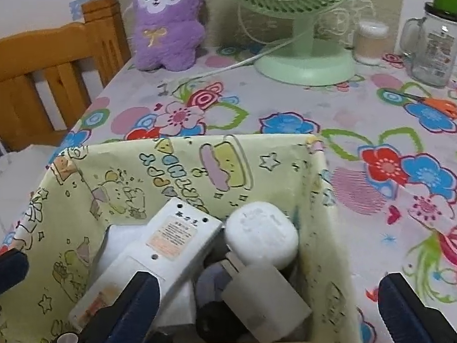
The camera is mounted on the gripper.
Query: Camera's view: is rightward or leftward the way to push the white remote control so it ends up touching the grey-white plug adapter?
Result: Rightward.
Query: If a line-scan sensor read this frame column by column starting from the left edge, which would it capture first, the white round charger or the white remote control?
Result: The white remote control.
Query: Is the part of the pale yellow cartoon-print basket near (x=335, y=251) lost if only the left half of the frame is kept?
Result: Yes.
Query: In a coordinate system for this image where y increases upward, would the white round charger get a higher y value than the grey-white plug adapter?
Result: Yes.
